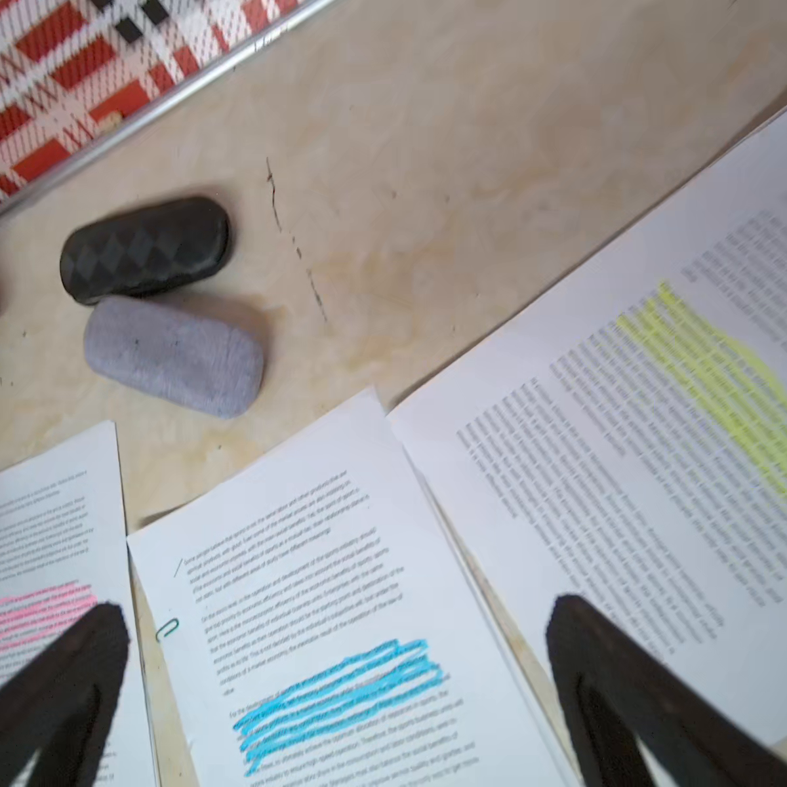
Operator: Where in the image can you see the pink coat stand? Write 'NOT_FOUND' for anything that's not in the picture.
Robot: NOT_FOUND
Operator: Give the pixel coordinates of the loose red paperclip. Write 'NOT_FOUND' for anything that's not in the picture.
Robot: NOT_FOUND
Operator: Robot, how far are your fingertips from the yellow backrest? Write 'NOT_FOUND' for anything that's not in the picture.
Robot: NOT_FOUND
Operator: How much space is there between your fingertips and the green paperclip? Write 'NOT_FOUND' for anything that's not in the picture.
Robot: 277 mm
